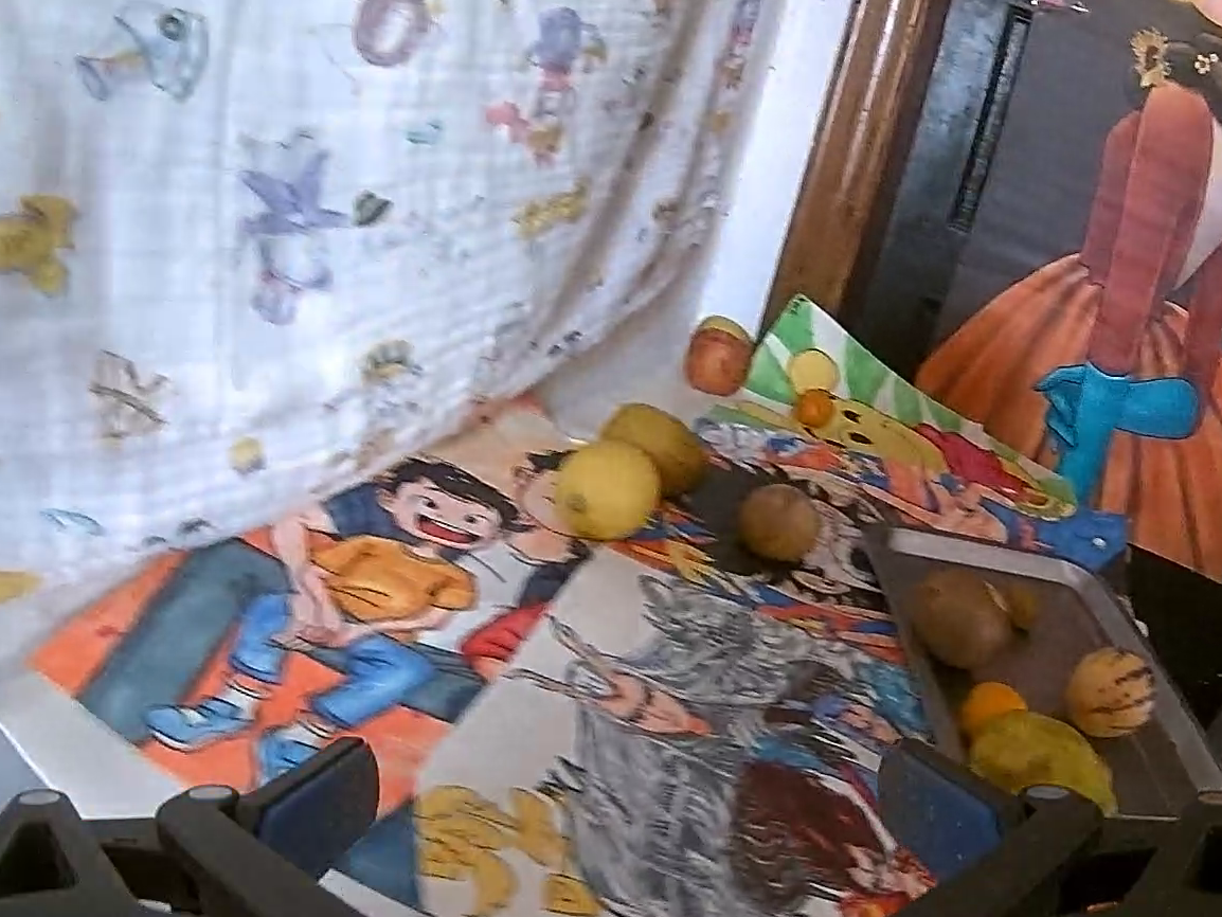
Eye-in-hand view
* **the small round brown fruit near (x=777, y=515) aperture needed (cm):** 4.9
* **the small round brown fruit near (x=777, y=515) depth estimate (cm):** 45.9
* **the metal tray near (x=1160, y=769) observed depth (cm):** 36.2
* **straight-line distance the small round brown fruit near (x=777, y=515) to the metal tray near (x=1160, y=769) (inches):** 10.9
